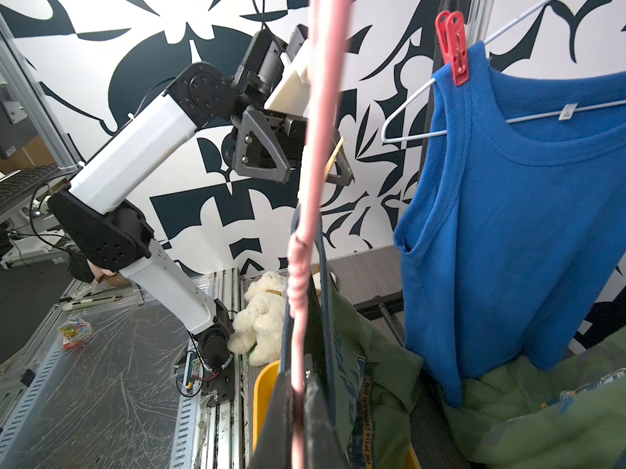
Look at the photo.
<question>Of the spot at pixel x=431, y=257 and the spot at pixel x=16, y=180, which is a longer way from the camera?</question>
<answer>spot at pixel x=16, y=180</answer>
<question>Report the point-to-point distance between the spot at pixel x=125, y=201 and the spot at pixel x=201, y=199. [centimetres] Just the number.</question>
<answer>31.0</answer>
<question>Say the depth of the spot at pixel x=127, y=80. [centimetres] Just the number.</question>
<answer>56.7</answer>
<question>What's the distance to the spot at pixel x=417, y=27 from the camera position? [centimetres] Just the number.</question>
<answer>64.2</answer>
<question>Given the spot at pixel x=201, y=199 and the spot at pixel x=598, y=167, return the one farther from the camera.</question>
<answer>spot at pixel x=201, y=199</answer>
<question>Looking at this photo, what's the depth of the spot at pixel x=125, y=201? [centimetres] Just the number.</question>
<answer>43.6</answer>
